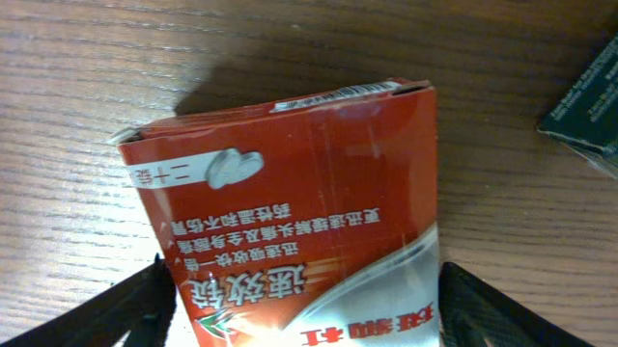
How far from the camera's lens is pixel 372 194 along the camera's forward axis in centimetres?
7.0

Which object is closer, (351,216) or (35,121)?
(351,216)

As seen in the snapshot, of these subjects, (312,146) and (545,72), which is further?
(545,72)

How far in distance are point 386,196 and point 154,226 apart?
0.053 meters

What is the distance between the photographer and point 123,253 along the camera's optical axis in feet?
0.374

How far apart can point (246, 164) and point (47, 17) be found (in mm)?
77

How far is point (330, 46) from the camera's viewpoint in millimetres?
91

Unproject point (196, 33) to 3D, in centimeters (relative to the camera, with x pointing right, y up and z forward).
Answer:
(-3.2, 4.0, 9.0)

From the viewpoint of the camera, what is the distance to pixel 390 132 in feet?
0.217

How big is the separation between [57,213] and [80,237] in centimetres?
1.1

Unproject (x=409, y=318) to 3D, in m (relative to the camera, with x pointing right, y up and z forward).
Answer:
(0.027, -0.038, 0.081)

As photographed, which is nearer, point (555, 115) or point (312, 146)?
point (312, 146)

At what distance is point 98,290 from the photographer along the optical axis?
0.120 metres

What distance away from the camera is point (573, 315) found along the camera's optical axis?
0.124m

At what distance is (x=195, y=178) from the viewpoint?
67 millimetres

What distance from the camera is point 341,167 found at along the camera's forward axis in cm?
6.8

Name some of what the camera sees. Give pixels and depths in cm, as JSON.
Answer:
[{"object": "red box", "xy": [289, 212], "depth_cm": 7.0}]

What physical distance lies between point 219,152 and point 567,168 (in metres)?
0.111
